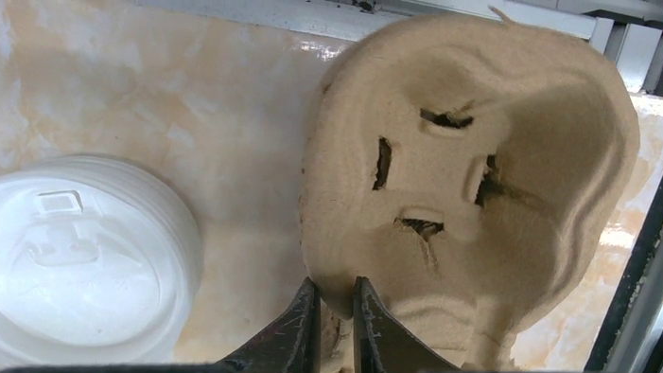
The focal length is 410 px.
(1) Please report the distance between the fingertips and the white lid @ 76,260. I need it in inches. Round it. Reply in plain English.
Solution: The white lid @ 76,260 is located 4 in from the end effector's fingertips.
